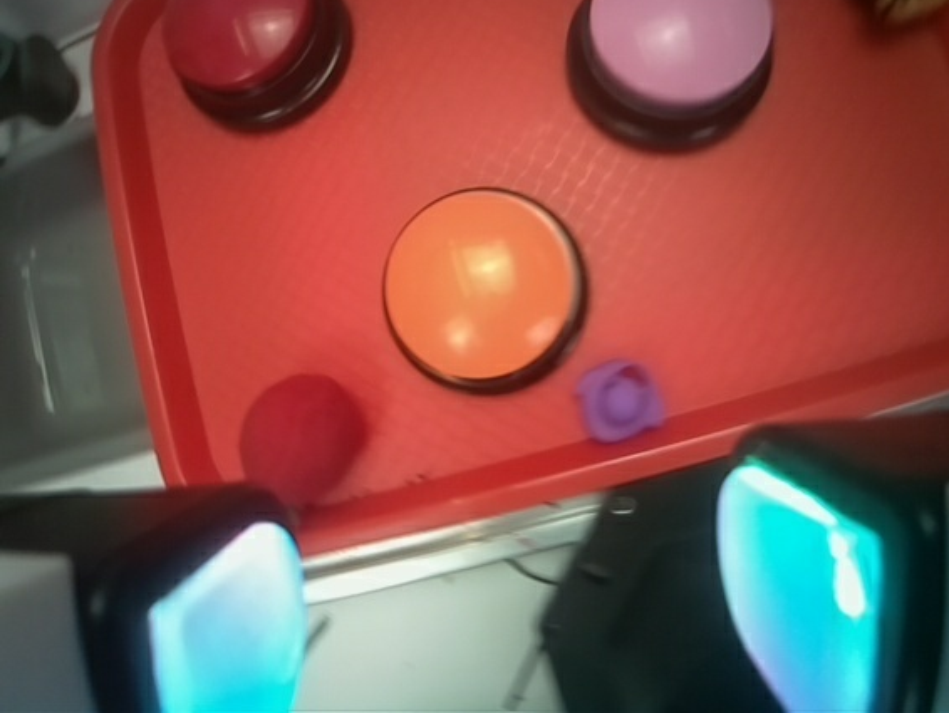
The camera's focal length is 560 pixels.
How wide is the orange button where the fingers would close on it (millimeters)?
77
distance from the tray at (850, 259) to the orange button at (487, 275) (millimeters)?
155
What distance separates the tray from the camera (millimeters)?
229
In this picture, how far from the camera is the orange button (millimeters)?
212
